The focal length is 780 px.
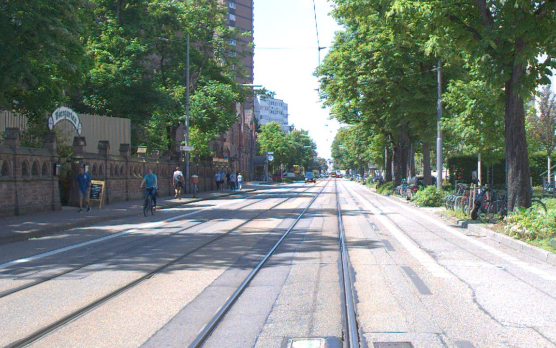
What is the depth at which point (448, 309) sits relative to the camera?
897 cm

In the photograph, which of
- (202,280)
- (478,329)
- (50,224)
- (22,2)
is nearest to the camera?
(478,329)

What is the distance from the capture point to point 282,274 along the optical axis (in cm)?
1228

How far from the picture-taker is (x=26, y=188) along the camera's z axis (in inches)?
1119

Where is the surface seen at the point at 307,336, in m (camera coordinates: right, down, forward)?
(0.29, 1.47, 7.47)

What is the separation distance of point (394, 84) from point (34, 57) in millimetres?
18593

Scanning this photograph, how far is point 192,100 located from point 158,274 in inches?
2027

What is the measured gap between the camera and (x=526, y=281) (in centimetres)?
1146

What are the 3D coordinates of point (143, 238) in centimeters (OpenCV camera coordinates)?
(-339, 155, 2020)

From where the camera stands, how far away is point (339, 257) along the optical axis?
1473 cm

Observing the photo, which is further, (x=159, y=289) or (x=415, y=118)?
(x=415, y=118)

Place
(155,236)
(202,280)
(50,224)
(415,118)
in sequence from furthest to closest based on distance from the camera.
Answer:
(415,118), (50,224), (155,236), (202,280)

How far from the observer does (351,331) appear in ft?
26.0

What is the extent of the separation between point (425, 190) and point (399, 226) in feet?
49.5

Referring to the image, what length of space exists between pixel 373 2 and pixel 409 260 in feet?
40.9

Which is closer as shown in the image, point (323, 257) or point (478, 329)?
point (478, 329)

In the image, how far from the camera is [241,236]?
1991 cm

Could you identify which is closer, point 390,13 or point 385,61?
point 390,13

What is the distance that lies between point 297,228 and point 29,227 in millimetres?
8035

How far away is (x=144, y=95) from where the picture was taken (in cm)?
5071

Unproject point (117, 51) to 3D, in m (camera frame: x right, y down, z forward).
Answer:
(-10.03, -7.36, 50.14)

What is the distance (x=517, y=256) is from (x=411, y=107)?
2559cm

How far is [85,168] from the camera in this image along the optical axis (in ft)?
105
